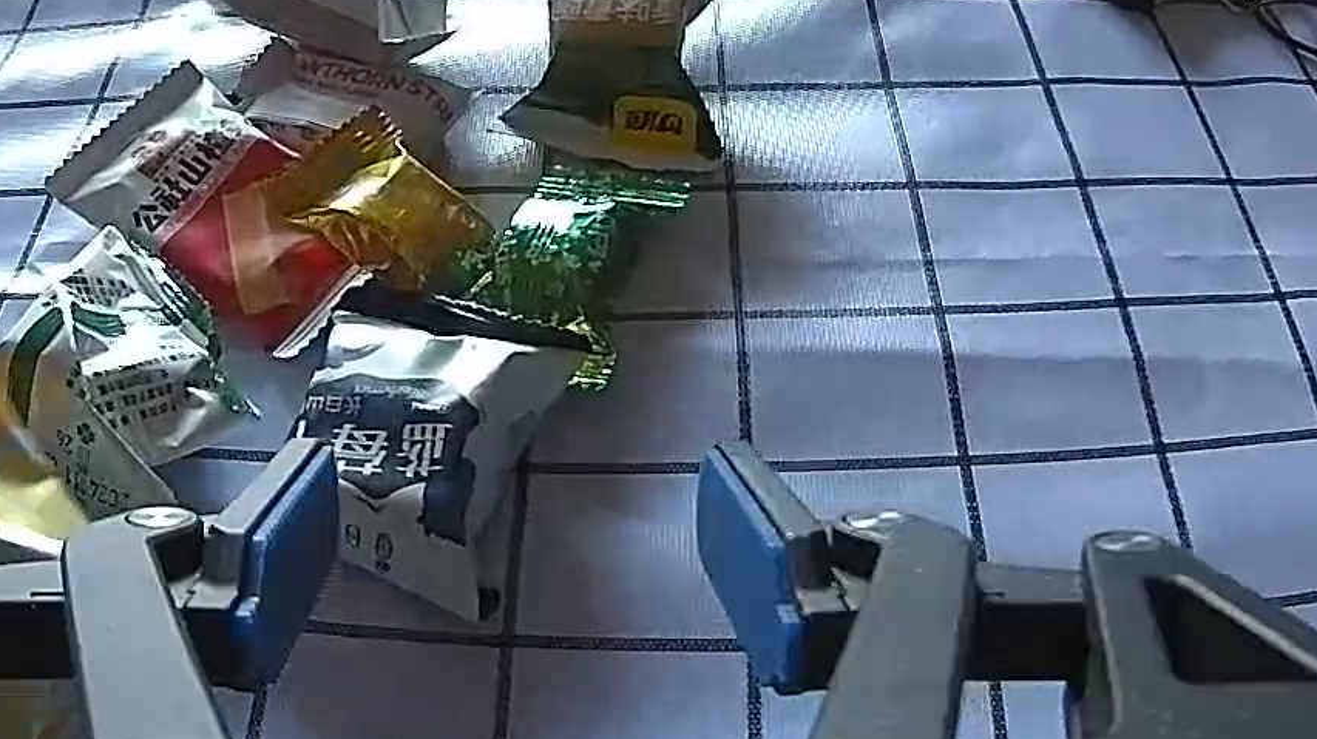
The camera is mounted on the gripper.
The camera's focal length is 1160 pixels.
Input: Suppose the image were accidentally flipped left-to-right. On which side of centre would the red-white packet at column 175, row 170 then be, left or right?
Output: right
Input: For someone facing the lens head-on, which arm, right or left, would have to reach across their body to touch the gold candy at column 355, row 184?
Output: left
